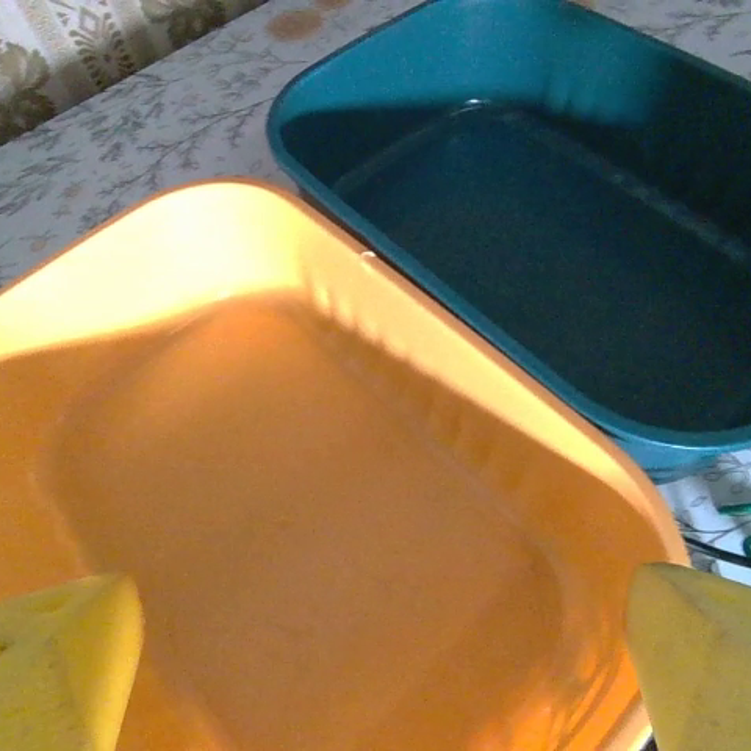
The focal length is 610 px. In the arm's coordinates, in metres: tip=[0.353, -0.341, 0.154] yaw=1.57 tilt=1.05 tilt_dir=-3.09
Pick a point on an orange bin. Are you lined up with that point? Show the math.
Orange bin: at (302, 517)
Going straight down, the gripper lands at: (417, 698)
Gap right in the picture ≈ -0.041 m
Gap up in the picture ≈ 0.063 m
Picture right, in the arm's axes = (cos(yaw), sin(yaw)) = (cos(1.57), sin(1.57)) = (0.001, 1.000)
Picture up, in the arm's axes = (-sin(yaw), cos(yaw)) = (-1.000, 0.001)
Move = gap right × picture right + gap up × picture up = -0.041 × (0.001, 1.000) + 0.063 × (-1.000, 0.001) = (-0.063, -0.041) m
New position = tip + move = (0.353, -0.341) + (-0.063, -0.041) = (0.290, -0.382) m
Length of the move = √((-0.063)² + (-0.041)²) = 0.075 m
Lined up (within 0.02 m)? 0.075 ≥ 0.02, so no
